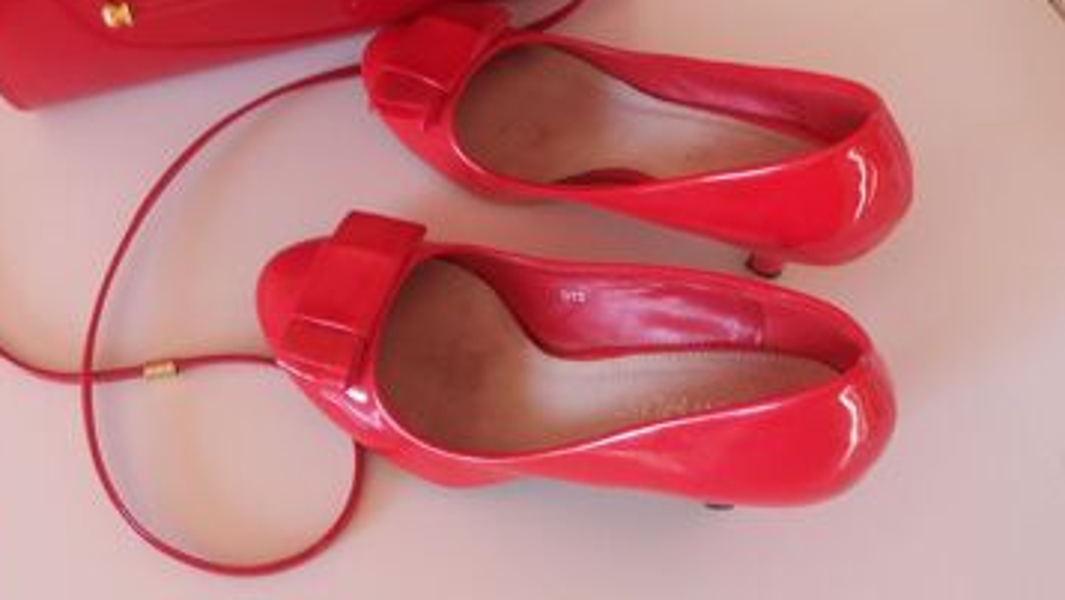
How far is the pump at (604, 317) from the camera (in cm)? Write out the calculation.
Opposite edges: (255, 312), (894, 425)
Actual size ≈ 20.8 cm
Size in the image = √((894 − 255)² + (425 − 312)²) = 649 px
Focal length ≈ 1160 px
Depth = focal length × actual size ÷ size in the image = 1160 × 20.8 ÷ 649 = 37.2 cm
